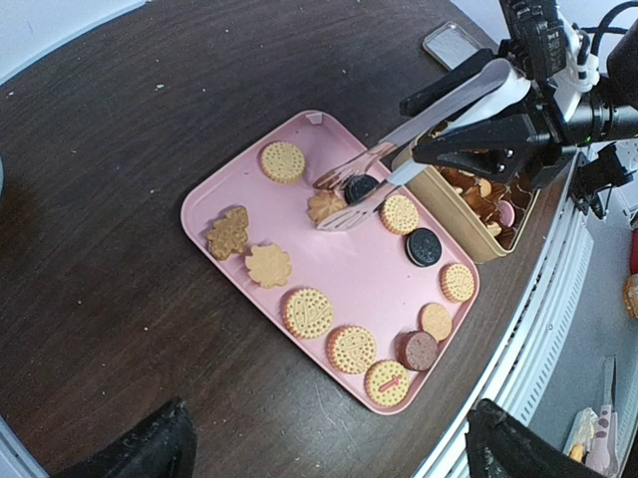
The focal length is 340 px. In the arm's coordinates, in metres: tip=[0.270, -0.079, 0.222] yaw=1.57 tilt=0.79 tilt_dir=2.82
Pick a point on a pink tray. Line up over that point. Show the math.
Pink tray: pixel (360, 266)
Going straight down, the gripper lands at: (258, 376)
Offset right in the image: about 0.102 m
Offset up in the image: about 0.115 m
Image right, in the arm's axes = (cos(yaw), sin(yaw)) = (cos(1.57), sin(1.57)) = (0.001, 1.000)
Image up, in the arm's axes = (-sin(yaw), cos(yaw)) = (-1.000, 0.001)
Move = offset right * image right + offset up * image up = 0.102 * (0.001, 1.000) + 0.115 * (-1.000, 0.001) = (-0.115, 0.102) m
New position = tip + move = (0.270, -0.079) + (-0.115, 0.102) = (0.155, 0.023) m
Length of the move = sqrt((-0.115)^2 + 0.102^2) = 0.154 m
Lined up to begin with (within 0.02 m)? 0.154 >= 0.02, so no
